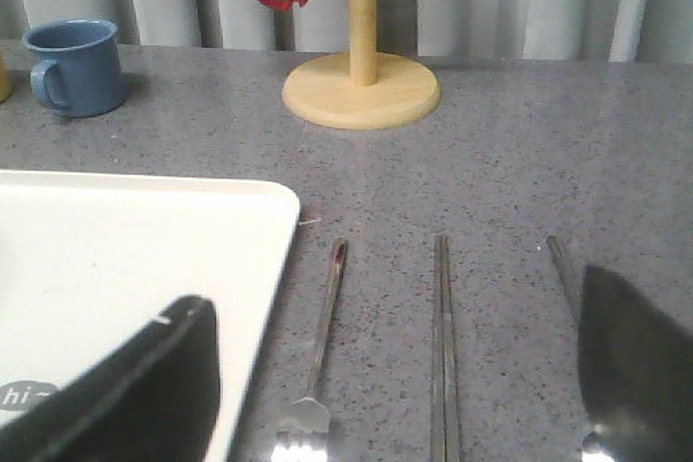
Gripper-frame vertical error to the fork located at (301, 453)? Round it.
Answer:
down 16 centimetres
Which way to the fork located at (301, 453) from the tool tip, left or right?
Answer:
left
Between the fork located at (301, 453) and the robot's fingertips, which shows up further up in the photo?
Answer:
the robot's fingertips
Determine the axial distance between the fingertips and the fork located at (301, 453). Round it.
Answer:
roughly 14 centimetres
